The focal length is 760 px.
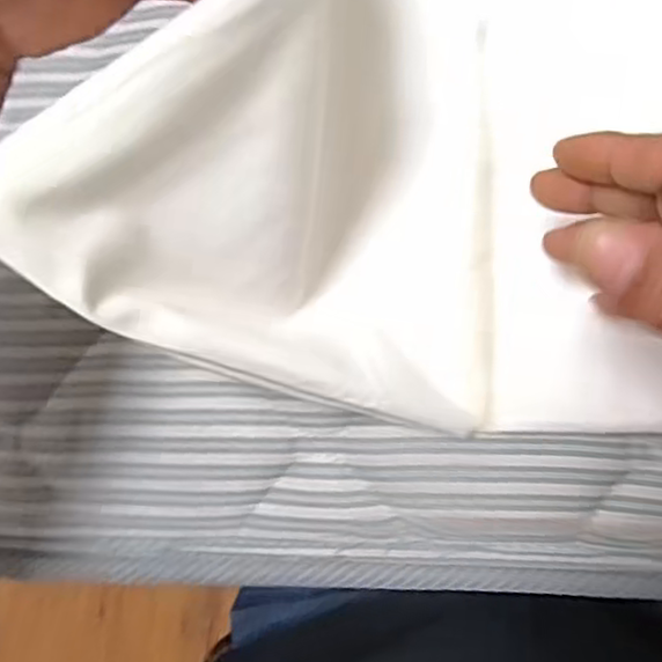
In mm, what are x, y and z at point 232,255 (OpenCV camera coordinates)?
(-33, -28, 283)

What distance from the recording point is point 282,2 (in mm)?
221

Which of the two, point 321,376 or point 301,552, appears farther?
point 301,552

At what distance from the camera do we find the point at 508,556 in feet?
1.074

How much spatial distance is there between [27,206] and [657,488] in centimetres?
25.8

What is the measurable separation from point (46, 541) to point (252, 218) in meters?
0.193

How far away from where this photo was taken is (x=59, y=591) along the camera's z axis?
3.688ft

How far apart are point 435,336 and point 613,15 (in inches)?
6.66

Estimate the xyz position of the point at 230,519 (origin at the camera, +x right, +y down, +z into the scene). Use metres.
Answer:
(-0.041, 0.082, 0.354)

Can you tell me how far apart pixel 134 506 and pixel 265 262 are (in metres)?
0.140

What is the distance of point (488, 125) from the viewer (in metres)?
0.328

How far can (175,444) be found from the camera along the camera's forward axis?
1.169 feet

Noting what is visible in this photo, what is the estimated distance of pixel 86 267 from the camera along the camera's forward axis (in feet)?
0.801

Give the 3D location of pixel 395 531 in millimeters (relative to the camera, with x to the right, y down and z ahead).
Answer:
(30, 87, 335)

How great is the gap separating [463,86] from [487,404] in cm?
14.3

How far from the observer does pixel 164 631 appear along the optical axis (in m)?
1.104

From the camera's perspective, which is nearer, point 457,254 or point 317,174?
point 317,174

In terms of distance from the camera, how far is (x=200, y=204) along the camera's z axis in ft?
0.858

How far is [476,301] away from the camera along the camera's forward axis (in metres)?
0.322

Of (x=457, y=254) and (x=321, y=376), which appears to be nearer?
(x=321, y=376)

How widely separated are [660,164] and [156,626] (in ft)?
3.433
